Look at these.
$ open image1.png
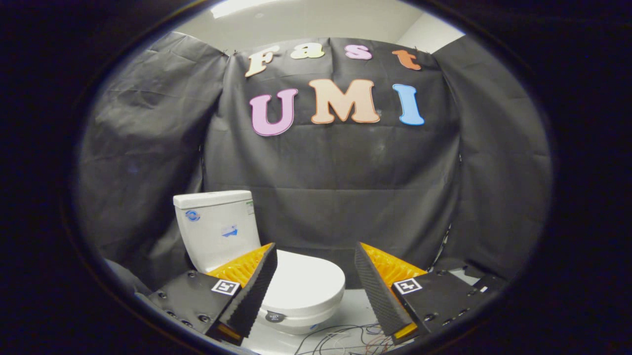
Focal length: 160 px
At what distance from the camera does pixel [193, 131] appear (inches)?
27.2

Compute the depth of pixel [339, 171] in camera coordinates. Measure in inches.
32.9

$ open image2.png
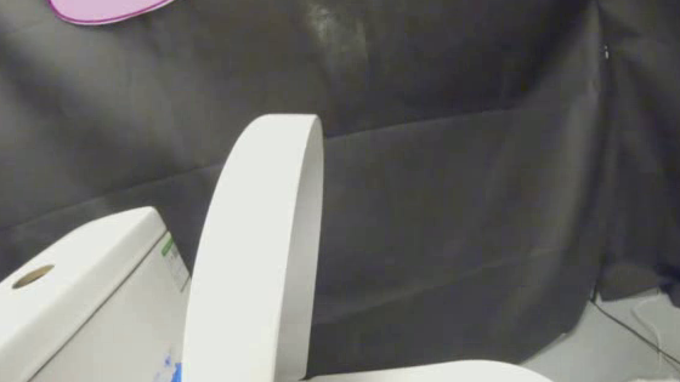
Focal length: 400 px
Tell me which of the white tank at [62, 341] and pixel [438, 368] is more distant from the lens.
pixel [438, 368]

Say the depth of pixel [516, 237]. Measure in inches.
33.6

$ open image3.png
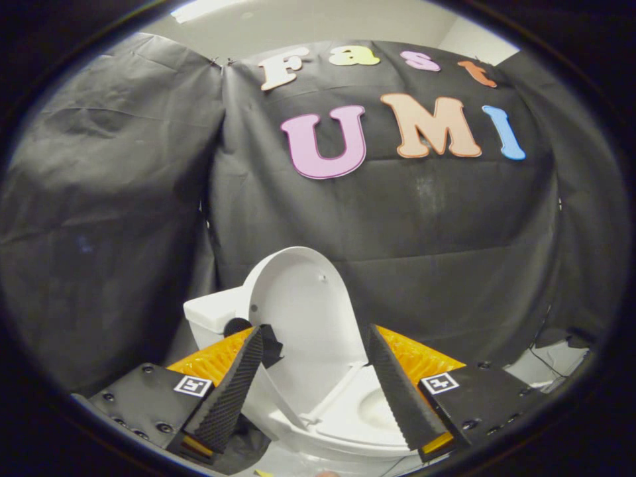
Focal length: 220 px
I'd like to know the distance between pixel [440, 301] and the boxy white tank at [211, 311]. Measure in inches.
28.2

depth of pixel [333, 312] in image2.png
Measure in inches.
28.8

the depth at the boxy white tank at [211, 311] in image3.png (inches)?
11.1

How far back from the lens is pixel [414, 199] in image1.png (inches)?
32.0

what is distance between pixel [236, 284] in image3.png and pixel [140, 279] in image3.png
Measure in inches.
14.3

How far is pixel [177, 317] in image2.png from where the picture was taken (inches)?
16.3

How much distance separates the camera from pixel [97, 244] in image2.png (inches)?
14.0

